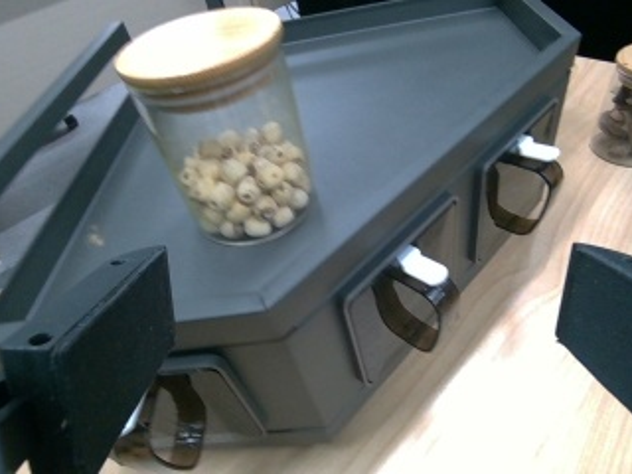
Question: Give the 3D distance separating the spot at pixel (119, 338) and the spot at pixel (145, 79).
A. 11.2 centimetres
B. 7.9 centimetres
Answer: A

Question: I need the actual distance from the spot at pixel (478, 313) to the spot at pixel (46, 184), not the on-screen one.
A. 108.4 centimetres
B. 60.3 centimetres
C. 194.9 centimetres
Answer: C

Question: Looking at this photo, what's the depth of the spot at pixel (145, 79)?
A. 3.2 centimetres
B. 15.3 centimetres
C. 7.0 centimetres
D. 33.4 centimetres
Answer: B

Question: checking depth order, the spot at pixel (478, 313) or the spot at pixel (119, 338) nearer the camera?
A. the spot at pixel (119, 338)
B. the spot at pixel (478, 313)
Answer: A

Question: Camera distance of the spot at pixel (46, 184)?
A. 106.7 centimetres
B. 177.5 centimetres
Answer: B

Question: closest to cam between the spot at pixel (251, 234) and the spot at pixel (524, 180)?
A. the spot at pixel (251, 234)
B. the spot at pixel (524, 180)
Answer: A

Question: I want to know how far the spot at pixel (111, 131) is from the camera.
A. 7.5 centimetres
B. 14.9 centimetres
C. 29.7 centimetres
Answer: C

